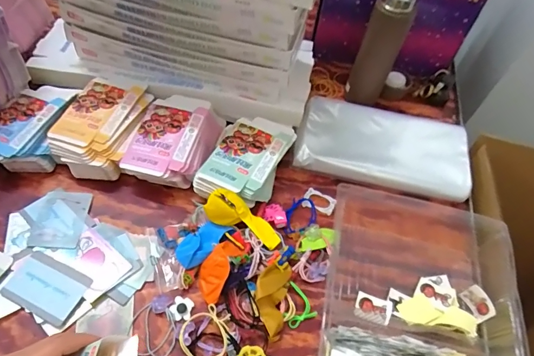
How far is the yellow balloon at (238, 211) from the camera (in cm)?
48.6
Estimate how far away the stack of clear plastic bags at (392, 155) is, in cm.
57.9
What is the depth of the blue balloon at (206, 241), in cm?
47.1
